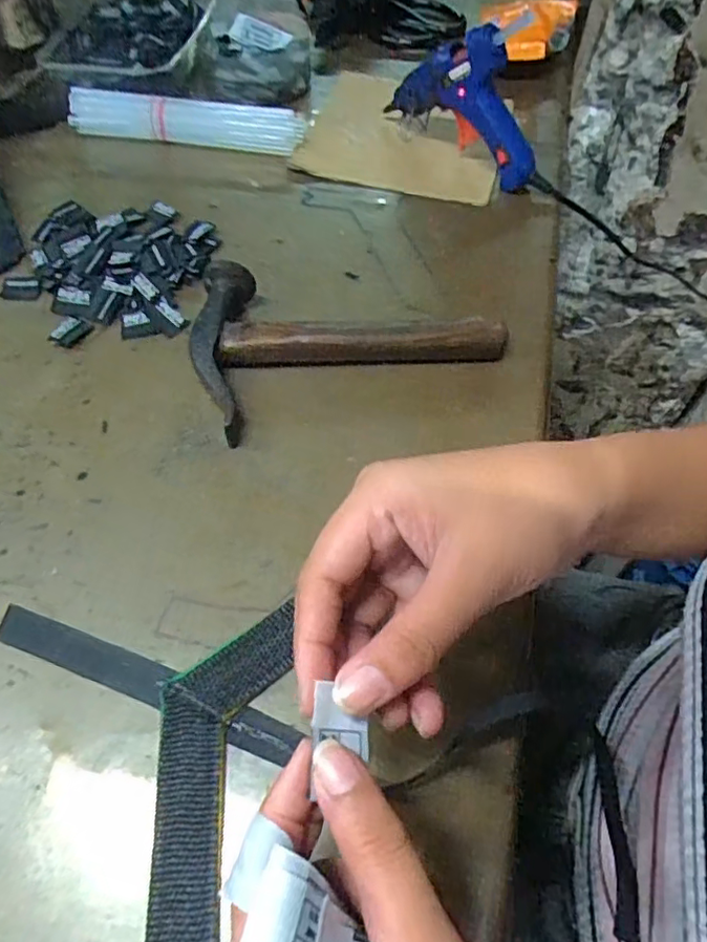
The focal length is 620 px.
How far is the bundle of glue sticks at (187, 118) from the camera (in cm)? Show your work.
Opposite edges: (68, 109), (304, 135)
Real span: about 19.3 cm
Apparent span = sqrt((304 - 68)^2 + (135 - 109)^2) = 237 px
Distance = focal length * real span / apparent span = 620 * 19.3 / 237 = 50.5 cm
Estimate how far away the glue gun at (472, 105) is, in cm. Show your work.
Opposite edges: (400, 83), (535, 172)
Real span: about 12.1 cm
Apparent span = sqrt((535 - 400)^2 + (172 - 83)^2) = 162 px
Distance = focal length * real span / apparent span = 620 * 12.1 / 162 = 46.3 cm
